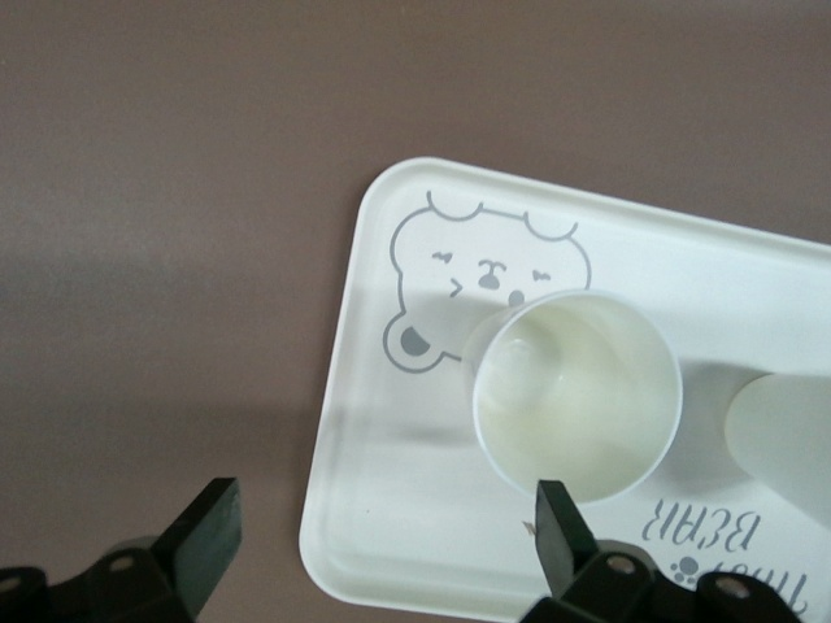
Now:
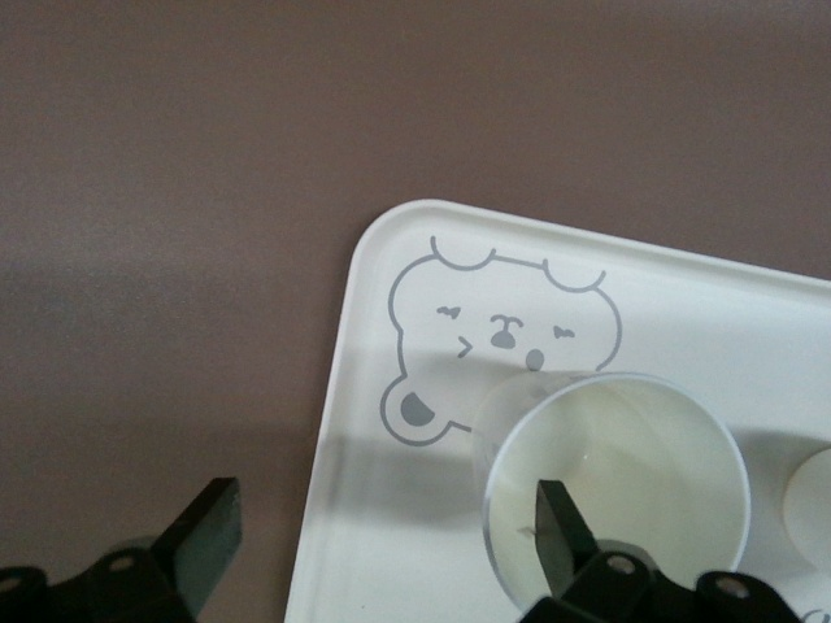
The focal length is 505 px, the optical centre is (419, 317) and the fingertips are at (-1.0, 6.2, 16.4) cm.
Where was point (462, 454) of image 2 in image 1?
[453, 380]
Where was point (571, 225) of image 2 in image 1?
[550, 181]
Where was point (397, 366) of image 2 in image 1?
[398, 304]
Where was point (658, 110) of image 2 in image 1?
[628, 82]
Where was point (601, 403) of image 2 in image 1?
[571, 328]
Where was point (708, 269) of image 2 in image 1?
[667, 221]
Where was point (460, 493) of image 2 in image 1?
[452, 414]
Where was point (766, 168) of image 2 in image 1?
[721, 133]
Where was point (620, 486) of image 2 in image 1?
[586, 402]
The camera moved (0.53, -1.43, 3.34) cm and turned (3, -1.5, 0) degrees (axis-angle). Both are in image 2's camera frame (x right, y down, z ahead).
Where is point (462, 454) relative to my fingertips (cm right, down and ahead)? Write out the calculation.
Match in image 1: (453, 380)
Lens distortion: small
Without the rotation = (453, 380) rotated by (-3, 1.5, 0) degrees = (467, 407)
Shift in y = 407 − 454 = -47 px
Pixels from centre = 407 − 317 = 90 px
Depth = (focal length × move down − pixels from centre × move ahead) ÷ shift = (505 × (-1.43) − 90 × 3.34) ÷ (-47) = (-722.15 − 300.6) ÷ (-47) = -1022.75 ÷ (-47) = 21.8 cm
Right of the camera = (x − centre x) × depth ÷ focal length = (462 − 419) × 21.8 ÷ 505 = 1.9 cm
Down from the camera = (y − centre y) × depth ÷ focal length = (454 − 317) × 21.8 ÷ 505 = 5.9 cm
From the fingertips = (right, down, depth) − fingertips = (1.9, 5.9, 21.8) − (-1.0, 6.2, 16.4) = (2.9, -0.3, 5.4) cm
Is that point where the fingertips would close? no
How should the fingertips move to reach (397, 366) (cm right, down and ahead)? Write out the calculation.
Match in image 1: (398, 304)
Lens distortion: small
Without the rotation = (398, 304) rotated by (-3, 1.5, 0) degrees = (411, 330)
Shift in y = 330 − 366 = -36 px
Pixels from centre = 330 − 317 = 13 px
Depth = (focal length × move down − pixels from centre × move ahead) ÷ shift = (505 × (-1.43) − 13 × 3.34) ÷ (-36) = (-722.15 − 43.42) ÷ (-36) = -765.57 ÷ (-36) = 21.3 cm
Right of the camera = (x − centre x) × depth ÷ focal length = (397 − 419) × 21.3 ÷ 505 = -0.9 cm
Down from the camera = (y − centre y) × depth ÷ focal length = (366 − 317) × 21.3 ÷ 505 = 2.1 cm
From the fingertips = (right, down, depth) − fingertips = (-0.9, 2.1, 21.3) − (-1.0, 6.2, 16.4) = (0.1, -4.1, 4.9) cm
Is that point where the fingertips would close? no
